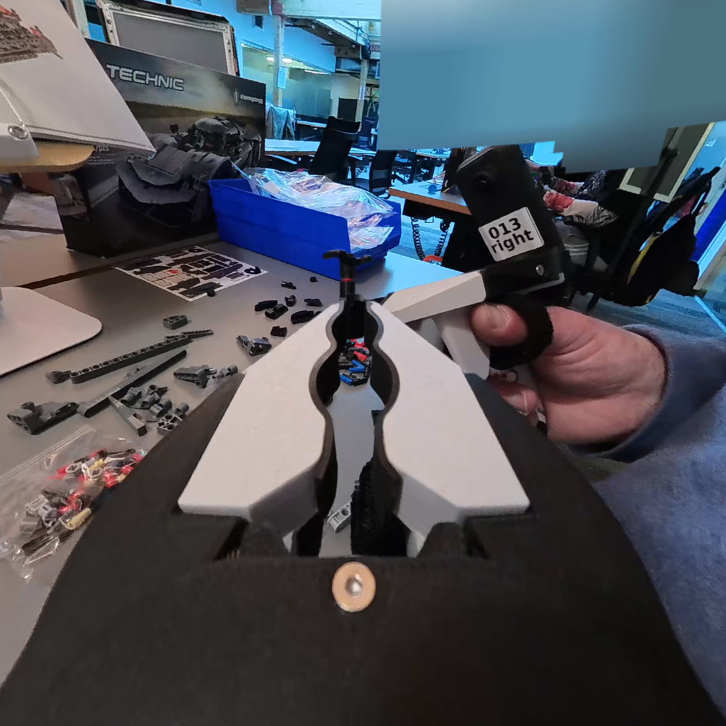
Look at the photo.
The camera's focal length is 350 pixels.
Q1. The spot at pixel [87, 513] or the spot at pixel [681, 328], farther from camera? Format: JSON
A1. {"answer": "spot at pixel [681, 328]"}

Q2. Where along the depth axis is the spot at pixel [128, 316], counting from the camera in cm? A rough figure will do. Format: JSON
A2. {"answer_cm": 39}

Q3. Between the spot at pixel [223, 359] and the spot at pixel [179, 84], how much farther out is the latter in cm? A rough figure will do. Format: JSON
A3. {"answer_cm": 15}

